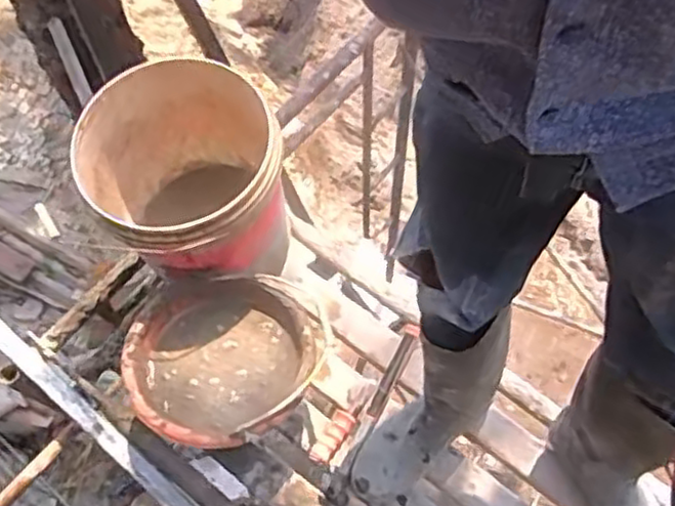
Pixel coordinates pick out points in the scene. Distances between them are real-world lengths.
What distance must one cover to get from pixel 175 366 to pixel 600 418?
25.58 inches

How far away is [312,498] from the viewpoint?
1.23 meters

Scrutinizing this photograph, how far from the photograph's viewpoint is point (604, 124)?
15.74 inches

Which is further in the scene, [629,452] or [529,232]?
[629,452]

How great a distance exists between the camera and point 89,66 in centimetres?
235.3

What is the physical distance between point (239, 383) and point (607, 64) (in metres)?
0.93

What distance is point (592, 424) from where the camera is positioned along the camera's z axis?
41.74 inches

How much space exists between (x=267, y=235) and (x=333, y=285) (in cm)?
22.3

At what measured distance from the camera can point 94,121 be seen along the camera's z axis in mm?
1142

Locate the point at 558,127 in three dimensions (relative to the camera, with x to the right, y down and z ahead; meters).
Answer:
(0.117, -0.066, 0.386)

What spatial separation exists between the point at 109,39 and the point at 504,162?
1881 millimetres

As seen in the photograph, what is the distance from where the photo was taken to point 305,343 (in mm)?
1154

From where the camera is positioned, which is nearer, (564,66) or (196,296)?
(564,66)

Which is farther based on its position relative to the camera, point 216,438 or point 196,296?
point 196,296

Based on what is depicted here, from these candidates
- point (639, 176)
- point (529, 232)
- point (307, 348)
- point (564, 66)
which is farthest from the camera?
point (307, 348)

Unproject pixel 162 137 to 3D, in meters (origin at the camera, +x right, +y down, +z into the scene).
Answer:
(-0.317, -0.208, 1.322)

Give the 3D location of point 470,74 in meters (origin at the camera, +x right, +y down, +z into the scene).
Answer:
(0.076, -0.102, 0.417)

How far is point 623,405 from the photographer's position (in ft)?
3.25

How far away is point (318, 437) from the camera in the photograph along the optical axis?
4.154 ft

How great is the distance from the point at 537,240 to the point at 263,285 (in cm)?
50.3

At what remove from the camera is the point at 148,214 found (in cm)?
138.7

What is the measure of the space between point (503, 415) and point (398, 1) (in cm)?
105.4

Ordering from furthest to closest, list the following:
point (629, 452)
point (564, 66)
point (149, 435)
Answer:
1. point (149, 435)
2. point (629, 452)
3. point (564, 66)
